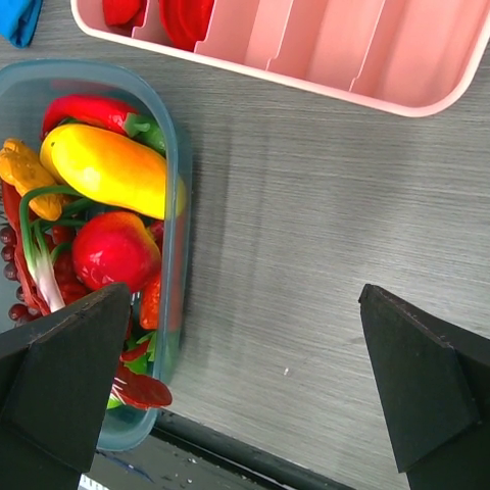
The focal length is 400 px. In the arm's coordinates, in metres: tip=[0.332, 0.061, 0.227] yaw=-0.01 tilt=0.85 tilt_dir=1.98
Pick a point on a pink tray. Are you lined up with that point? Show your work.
Pink tray: pixel (399, 56)
Spot straight below the gripper: (351, 239)
Gap right in the picture ~ 0.034 m
Gap up in the picture ~ 0.142 m
Picture right, in the arm's axes = (cos(yaw), sin(yaw)) = (cos(-0.01), sin(-0.01)) = (1.000, -0.010)
Picture up, in the arm's axes = (-sin(yaw), cos(yaw)) = (0.010, 1.000)
Move = gap right * picture right + gap up * picture up = 0.034 * (1.000, -0.010) + 0.142 * (0.010, 1.000) = (0.035, 0.142) m
Target = tip + move = (0.332, 0.061) + (0.035, 0.142) = (0.367, 0.203) m
Distance to move = sqrt(0.035**2 + 0.142**2) = 0.146 m
Lined up (within 0.02 m)? 0.146 >= 0.02, so no
